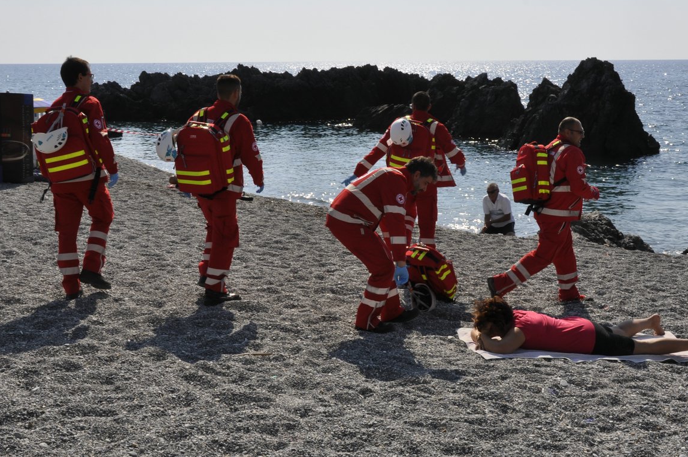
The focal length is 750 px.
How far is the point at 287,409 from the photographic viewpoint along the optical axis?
497cm

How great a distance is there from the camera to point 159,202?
14062 mm

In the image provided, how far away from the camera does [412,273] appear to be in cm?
784

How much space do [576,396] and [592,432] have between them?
2.00 feet

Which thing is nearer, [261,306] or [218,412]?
[218,412]

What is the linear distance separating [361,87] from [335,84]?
7.85 feet

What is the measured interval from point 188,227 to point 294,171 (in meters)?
19.8

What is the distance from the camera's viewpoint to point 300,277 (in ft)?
29.3

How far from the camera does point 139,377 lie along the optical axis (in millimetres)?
5445

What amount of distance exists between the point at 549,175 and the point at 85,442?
5519 millimetres

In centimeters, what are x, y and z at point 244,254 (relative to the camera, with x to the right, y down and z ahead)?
(-133, 34, 1003)

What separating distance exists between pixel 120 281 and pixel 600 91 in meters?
37.7

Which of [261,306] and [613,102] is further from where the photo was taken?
[613,102]

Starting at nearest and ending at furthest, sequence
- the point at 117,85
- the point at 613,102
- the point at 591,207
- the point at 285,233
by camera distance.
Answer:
the point at 285,233 < the point at 591,207 < the point at 613,102 < the point at 117,85

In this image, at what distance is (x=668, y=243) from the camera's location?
59.7ft

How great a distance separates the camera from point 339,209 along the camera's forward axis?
672cm

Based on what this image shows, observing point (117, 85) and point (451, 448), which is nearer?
point (451, 448)

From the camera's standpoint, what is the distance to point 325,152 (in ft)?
128

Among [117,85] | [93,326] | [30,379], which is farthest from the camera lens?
[117,85]

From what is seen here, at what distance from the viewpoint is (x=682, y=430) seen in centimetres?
471

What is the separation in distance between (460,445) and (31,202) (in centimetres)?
1041

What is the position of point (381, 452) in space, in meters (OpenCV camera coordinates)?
(0.22, 1.32, 4.37)

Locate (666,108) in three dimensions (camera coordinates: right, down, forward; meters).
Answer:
(31.83, -11.83, 72.09)
